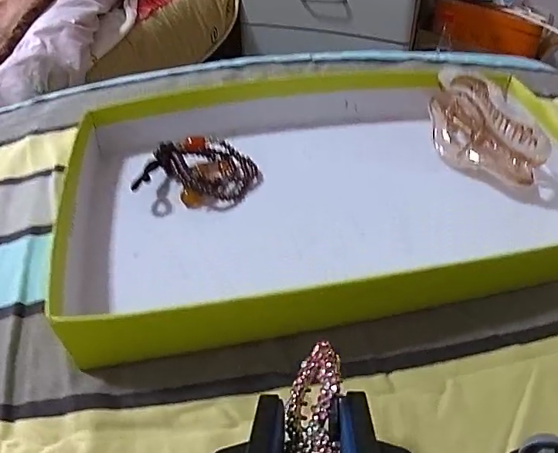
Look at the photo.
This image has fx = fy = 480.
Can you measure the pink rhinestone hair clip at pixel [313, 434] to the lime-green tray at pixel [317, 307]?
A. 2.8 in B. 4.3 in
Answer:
A.
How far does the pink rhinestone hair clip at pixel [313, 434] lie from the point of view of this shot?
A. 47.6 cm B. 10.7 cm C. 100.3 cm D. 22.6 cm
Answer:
B.
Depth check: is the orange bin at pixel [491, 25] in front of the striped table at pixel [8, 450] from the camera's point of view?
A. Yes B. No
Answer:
B.
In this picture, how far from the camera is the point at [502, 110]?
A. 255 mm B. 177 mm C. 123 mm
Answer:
A.
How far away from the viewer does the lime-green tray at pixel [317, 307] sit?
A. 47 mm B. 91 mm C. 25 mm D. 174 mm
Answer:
D.
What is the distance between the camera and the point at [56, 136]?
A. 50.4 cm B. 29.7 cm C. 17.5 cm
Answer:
B.
